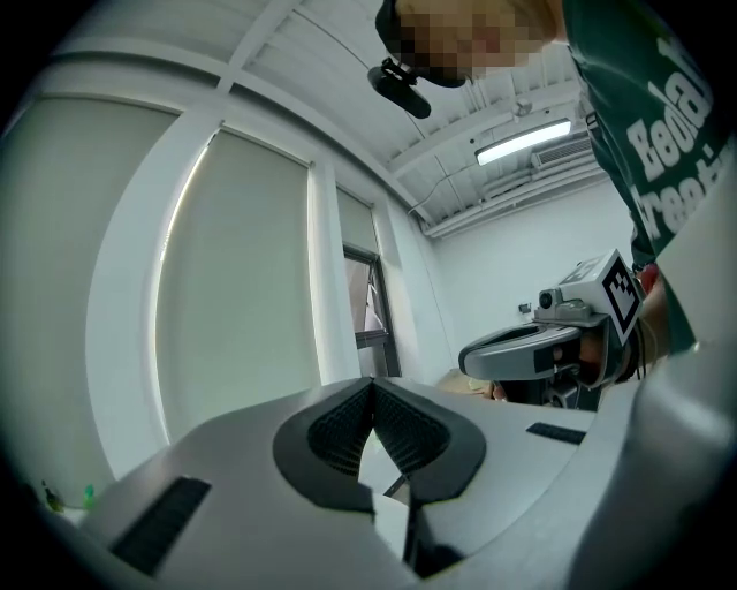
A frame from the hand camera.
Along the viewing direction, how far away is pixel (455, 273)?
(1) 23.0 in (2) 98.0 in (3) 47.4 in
(2)
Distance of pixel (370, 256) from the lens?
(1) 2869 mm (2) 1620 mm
(2)
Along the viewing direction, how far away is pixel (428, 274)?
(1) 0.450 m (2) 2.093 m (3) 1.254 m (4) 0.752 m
(2)
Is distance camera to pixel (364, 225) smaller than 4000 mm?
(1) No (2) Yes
(2)
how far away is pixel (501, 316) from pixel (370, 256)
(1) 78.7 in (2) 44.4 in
(1)
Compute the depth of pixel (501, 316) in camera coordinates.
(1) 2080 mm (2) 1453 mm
(1)
